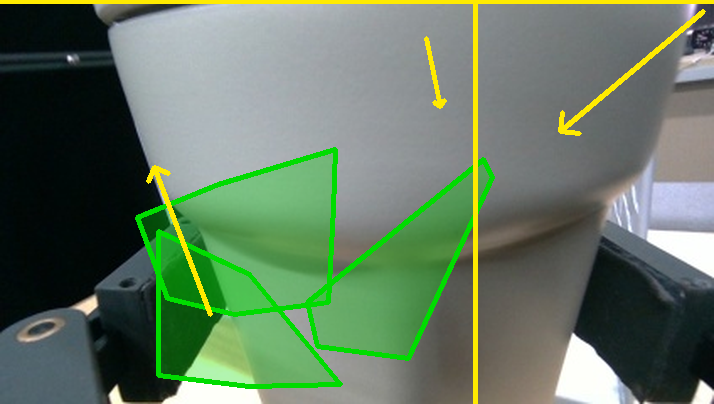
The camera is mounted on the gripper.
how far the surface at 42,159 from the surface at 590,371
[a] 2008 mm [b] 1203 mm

[b]

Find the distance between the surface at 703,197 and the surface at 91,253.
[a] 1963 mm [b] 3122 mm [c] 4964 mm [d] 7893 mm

[a]

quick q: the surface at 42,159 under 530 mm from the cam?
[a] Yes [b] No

[b]

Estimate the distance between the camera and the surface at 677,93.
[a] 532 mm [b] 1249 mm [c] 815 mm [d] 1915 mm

[b]

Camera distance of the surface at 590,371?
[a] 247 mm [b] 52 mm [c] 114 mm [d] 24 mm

[a]

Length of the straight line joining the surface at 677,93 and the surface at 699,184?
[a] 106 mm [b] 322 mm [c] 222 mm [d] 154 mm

[b]

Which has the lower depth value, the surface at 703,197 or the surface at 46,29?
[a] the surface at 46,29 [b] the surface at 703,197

[a]

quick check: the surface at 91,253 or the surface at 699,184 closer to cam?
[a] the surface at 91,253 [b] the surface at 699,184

[a]

